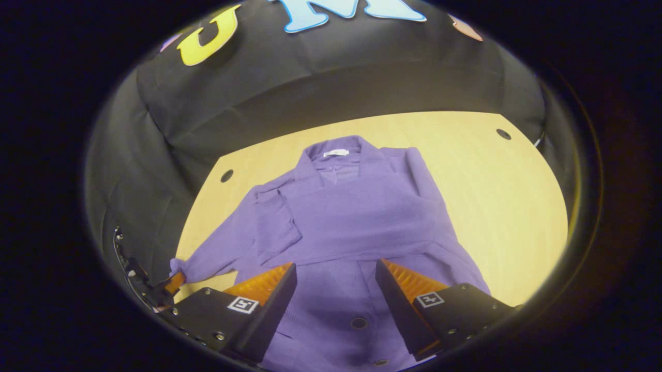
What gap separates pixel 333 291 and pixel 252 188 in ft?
0.999

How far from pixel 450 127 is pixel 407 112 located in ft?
0.484

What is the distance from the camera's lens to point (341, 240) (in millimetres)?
228

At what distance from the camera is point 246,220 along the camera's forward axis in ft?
1.016

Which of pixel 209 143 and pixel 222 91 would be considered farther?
pixel 209 143

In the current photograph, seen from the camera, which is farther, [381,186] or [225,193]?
[225,193]

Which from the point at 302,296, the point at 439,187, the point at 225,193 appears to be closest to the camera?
the point at 302,296

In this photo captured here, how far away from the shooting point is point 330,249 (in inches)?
8.82

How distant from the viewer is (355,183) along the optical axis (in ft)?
0.922

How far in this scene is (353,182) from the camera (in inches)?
11.16

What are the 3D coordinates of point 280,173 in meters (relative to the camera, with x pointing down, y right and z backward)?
(-0.047, -0.129, -0.397)

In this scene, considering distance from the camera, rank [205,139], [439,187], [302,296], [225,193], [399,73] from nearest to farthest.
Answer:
[302,296]
[439,187]
[399,73]
[225,193]
[205,139]

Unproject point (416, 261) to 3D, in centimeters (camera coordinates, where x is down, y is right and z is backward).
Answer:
(10.6, 11.0, -18.0)

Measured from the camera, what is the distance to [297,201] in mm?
302

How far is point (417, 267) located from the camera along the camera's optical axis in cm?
17.4

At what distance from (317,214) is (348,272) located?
11.8 centimetres

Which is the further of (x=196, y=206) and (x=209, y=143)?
(x=209, y=143)

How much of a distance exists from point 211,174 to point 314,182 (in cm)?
50.8

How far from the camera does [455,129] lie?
12.82 inches

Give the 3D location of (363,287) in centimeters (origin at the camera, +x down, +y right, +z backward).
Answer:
(14.1, 4.1, -17.7)

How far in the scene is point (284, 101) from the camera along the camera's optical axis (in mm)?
406

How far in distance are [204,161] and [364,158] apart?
0.789m

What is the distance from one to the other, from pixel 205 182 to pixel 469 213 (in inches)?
31.21
